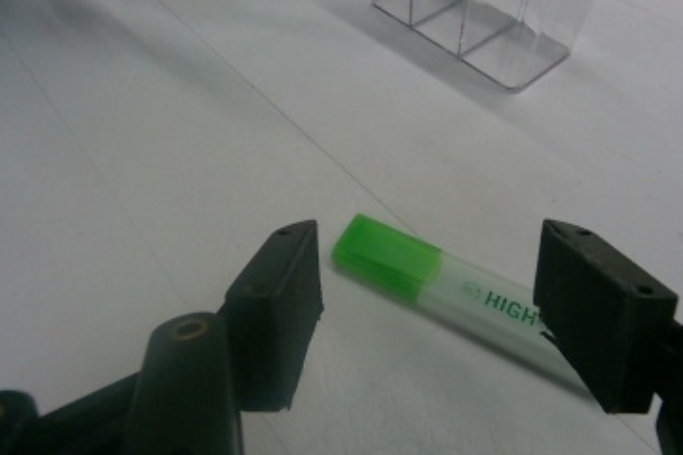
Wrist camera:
Looking through the camera, the green highlighter located at (452,289) is about 0.16 m away.
The real-world width of the green cap located at (393,260) is close to 0.02 m.
The physical length of the green cap located at (393,260) comes to roughly 0.04 m.
